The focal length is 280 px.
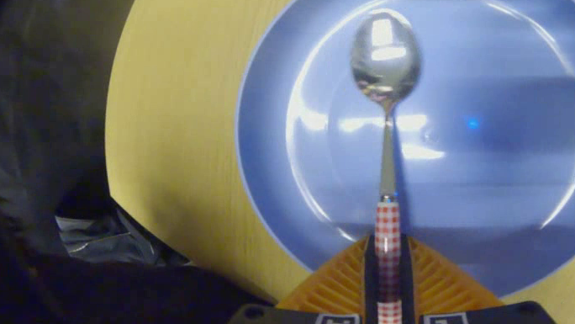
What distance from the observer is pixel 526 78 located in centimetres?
9.3

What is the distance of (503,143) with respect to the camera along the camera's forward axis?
10.7cm

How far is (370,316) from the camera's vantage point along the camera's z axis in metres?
0.078

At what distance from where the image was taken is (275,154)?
17.2cm

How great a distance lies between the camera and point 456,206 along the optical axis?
0.408ft

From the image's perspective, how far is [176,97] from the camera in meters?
0.247

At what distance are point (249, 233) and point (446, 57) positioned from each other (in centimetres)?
20.1

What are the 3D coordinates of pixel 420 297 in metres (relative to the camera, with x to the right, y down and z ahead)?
(0.043, 0.060, 0.082)

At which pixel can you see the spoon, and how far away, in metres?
[386,106], 0.134 metres

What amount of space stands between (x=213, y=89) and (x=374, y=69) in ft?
0.447

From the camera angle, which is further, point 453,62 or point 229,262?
point 229,262

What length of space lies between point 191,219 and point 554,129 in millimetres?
299

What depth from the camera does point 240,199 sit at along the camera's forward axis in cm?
21.8

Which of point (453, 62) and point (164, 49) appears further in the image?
point (164, 49)

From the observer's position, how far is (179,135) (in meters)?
0.250

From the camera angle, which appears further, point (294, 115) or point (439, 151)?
point (294, 115)

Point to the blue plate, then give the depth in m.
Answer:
[520, 189], 0.104 m

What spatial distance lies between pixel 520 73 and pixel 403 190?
9.8 cm

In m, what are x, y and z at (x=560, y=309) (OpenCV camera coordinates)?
(0.172, 0.138, 0.096)
